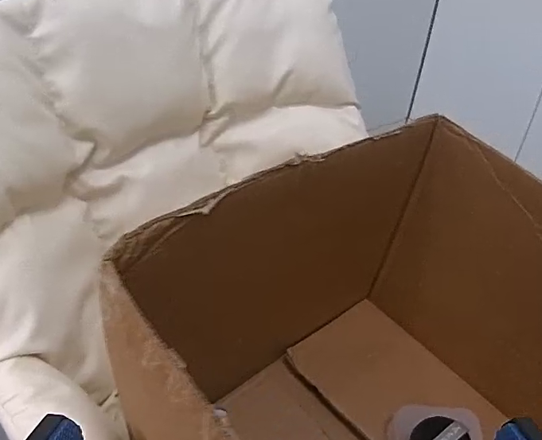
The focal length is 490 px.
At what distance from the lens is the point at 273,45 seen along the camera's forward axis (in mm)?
490

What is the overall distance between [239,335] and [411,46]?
53.92 inches

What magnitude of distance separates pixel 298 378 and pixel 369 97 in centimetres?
120.8

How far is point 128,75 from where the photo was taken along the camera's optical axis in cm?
41.0

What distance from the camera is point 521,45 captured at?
1.259 metres

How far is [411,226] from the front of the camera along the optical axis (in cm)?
43.4

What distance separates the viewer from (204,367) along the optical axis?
339mm

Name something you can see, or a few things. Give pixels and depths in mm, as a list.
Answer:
- cream armchair [67,123]: 381 mm
- open cardboard box [249,300]: 329 mm

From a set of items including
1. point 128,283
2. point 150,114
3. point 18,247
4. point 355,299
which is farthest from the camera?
point 355,299

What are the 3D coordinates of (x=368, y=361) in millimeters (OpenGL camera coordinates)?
(92, -131, -436)

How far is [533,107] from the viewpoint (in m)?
1.302

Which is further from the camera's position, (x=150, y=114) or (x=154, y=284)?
(x=150, y=114)

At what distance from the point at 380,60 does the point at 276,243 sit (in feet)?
4.092

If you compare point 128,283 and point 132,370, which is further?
point 128,283

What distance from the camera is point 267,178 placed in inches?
10.64

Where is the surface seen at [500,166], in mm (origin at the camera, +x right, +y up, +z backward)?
(176, 45, -347)

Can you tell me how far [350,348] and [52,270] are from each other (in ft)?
0.902

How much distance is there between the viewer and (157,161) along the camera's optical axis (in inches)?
18.06
